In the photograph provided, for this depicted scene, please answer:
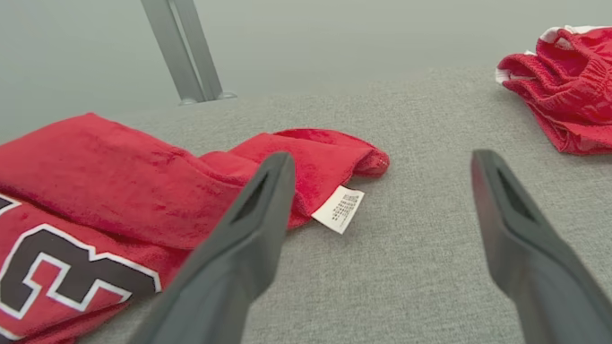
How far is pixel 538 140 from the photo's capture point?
304 millimetres

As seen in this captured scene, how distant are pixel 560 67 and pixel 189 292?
33.9 cm

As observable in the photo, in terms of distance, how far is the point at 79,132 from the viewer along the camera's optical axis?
25.1 centimetres

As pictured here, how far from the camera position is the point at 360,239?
0.859ft

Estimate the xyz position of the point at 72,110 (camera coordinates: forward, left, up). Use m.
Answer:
(0.821, 0.405, 0.109)

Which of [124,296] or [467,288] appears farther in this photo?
[124,296]

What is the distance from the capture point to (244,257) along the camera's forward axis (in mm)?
83

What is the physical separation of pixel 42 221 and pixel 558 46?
0.372m

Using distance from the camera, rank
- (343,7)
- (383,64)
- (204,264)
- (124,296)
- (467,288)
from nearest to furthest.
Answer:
(204,264)
(467,288)
(124,296)
(343,7)
(383,64)

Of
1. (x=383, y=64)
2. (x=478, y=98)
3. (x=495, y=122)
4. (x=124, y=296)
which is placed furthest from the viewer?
(x=383, y=64)

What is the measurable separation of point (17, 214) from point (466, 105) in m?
0.317

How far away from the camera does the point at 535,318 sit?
7.0 cm

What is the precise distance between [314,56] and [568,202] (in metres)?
0.574

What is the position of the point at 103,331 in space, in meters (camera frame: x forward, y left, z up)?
(0.249, 0.102, -0.081)

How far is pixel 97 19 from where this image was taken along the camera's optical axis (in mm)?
732

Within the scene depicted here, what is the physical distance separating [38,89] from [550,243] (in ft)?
2.932

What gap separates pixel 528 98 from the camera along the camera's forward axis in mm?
337

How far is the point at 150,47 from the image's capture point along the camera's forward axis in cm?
75.9

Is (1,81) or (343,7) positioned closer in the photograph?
(343,7)

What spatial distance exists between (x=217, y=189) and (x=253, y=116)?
189 mm

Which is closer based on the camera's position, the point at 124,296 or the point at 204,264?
the point at 204,264

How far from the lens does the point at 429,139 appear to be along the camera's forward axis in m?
0.331

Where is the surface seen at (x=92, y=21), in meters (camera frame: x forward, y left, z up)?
(0.734, 0.339, 0.241)
